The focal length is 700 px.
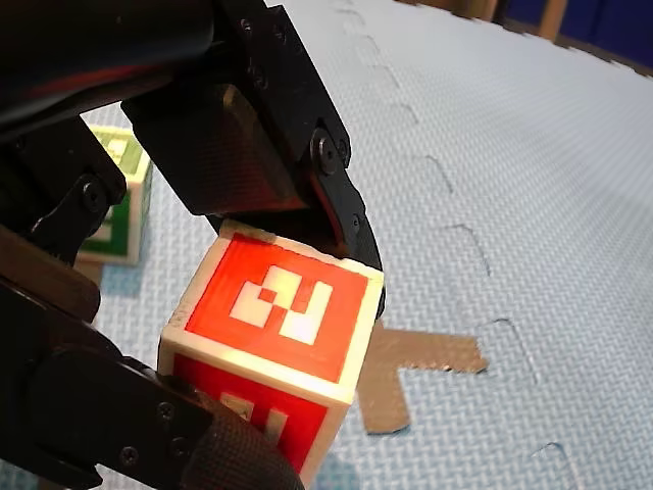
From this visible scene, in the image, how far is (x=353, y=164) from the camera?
306 millimetres

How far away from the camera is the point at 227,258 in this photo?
0.13 metres

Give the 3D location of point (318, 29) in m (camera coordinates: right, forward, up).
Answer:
(0.024, 0.440, 0.168)

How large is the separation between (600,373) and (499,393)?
0.164ft

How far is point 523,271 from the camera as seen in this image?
0.882 ft

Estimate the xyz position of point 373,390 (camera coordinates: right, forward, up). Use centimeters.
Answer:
(2.7, 20.6, -3.4)

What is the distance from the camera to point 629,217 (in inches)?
12.77

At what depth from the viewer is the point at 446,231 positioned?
11.04 inches

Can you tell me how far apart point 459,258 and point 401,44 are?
0.24 metres

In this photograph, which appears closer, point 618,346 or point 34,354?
point 34,354

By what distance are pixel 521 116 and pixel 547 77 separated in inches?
4.12

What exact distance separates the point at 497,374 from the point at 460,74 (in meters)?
0.27

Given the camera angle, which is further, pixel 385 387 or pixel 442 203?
pixel 442 203

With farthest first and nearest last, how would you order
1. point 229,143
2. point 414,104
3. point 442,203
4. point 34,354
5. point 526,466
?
point 414,104 → point 442,203 → point 526,466 → point 229,143 → point 34,354

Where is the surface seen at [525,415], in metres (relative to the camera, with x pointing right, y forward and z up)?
(0.079, 0.209, -0.045)

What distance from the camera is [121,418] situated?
0.09 metres

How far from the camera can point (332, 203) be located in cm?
12.6

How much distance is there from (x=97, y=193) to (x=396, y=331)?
125 millimetres

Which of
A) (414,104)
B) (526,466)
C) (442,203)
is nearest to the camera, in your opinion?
(526,466)

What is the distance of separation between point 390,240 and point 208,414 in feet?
0.61

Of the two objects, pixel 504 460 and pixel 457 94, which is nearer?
pixel 504 460

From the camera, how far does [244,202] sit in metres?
0.12

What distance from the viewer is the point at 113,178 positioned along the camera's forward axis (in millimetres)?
140
